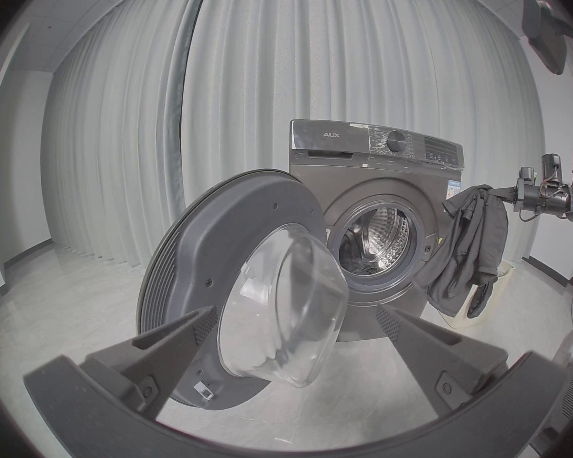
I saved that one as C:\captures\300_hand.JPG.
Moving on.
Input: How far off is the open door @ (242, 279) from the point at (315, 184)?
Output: roughly 33.7 centimetres
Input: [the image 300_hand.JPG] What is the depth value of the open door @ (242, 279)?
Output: roughly 19.8 centimetres
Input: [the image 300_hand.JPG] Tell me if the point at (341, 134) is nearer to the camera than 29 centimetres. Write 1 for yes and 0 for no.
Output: 0
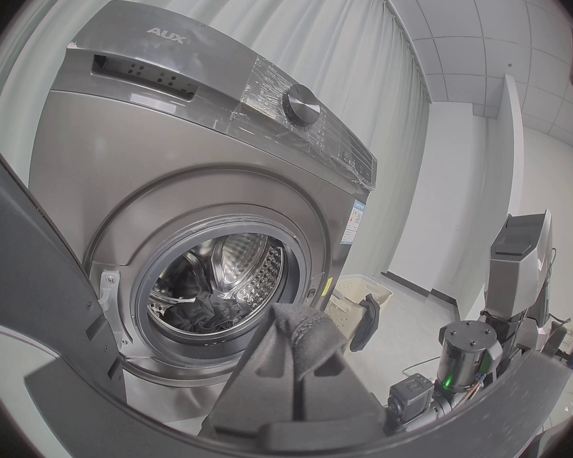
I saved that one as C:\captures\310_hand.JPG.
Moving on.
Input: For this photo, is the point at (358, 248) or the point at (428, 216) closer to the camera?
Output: the point at (358, 248)
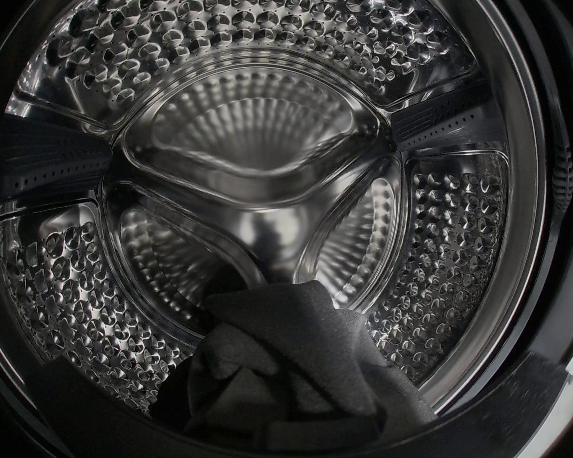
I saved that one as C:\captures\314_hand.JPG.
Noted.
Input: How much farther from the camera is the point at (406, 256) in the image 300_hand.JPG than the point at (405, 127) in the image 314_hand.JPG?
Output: 35.3 centimetres
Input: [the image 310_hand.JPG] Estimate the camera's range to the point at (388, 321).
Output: roughly 110.6 centimetres
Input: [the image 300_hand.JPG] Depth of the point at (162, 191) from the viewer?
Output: roughly 90.7 centimetres
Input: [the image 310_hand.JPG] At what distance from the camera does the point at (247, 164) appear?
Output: roughly 19.6 centimetres
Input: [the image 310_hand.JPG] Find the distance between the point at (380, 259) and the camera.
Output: roughly 187.0 centimetres
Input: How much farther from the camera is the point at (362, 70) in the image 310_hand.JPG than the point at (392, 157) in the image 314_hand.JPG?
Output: 52.6 centimetres
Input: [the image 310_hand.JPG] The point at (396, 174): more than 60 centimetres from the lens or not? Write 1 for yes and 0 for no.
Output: 1
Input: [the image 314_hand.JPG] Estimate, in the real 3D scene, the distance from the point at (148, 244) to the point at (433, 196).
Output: roughly 45.3 centimetres
